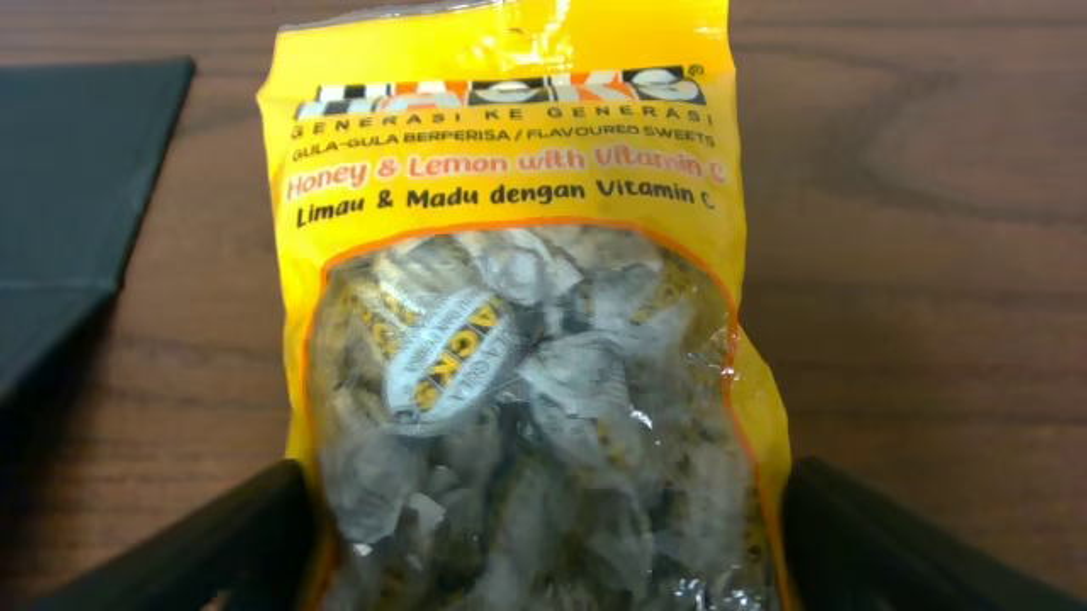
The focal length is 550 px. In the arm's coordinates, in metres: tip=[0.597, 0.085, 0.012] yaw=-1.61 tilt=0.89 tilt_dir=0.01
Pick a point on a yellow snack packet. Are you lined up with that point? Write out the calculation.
Yellow snack packet: pixel (537, 442)
Where the gripper would land if lowered vertically: (537, 504)
Offset right in the picture ~ 0.001 m
Offset up in the picture ~ 0.008 m
Picture right, in the arm's axes = (cos(yaw), sin(yaw)) = (cos(-1.61), sin(-1.61)) = (-0.039, -0.999)
Picture up, in the arm's axes = (-sin(yaw), cos(yaw)) = (0.999, -0.039)
Move = offset right * picture right + offset up * picture up = 0.001 * (-0.039, -0.999) + 0.008 * (0.999, -0.039) = (0.008, -0.001) m
Target = tip + move = (0.597, 0.085) + (0.008, -0.001) = (0.605, 0.084) m
Distance to move = sqrt(0.008**2 + (-0.001)**2) = 0.008 m
Lined up (within 0.02 m)? 0.008 < 0.02, so yes
